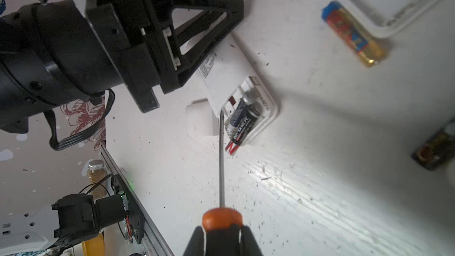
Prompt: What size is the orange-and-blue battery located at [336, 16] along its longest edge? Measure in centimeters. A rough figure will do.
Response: 4

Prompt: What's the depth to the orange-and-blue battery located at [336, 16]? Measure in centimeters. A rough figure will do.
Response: 10

